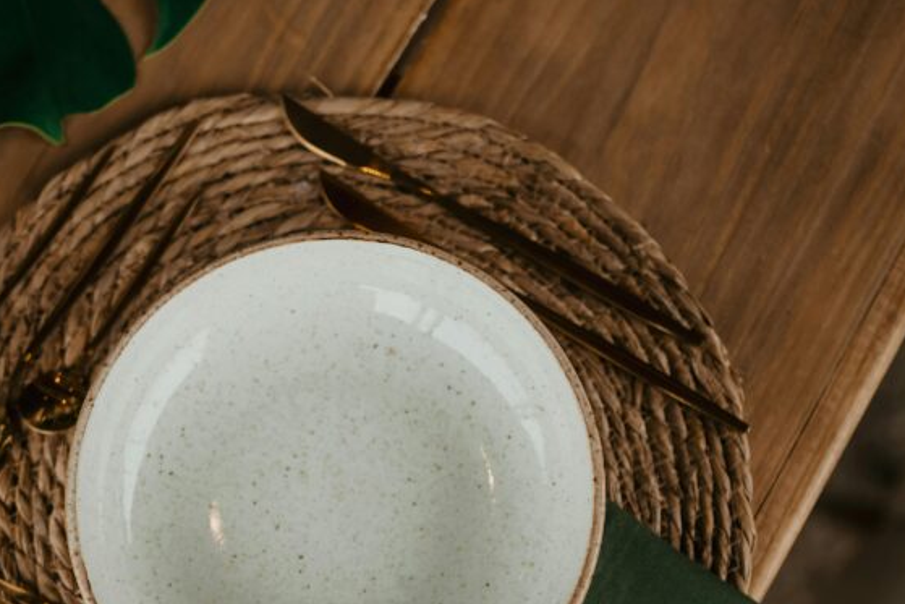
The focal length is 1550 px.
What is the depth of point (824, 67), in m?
0.708
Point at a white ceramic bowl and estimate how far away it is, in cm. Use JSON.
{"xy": [335, 501], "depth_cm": 63.5}
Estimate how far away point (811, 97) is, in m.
0.708
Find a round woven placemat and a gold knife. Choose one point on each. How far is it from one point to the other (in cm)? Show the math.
Round woven placemat: at (23, 533), depth ≈ 65.6 cm
Gold knife: at (551, 316), depth ≈ 66.1 cm
Offset in the image plane ≈ 24.2 cm
Depth offset = 66.1 - 65.6 = 0.5 cm
Distance = sqrt(offset in the image plane^2 + depth offset^2) = sqrt(24.2^2 + 0.5^2) = 24.2 cm
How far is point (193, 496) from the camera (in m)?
0.629
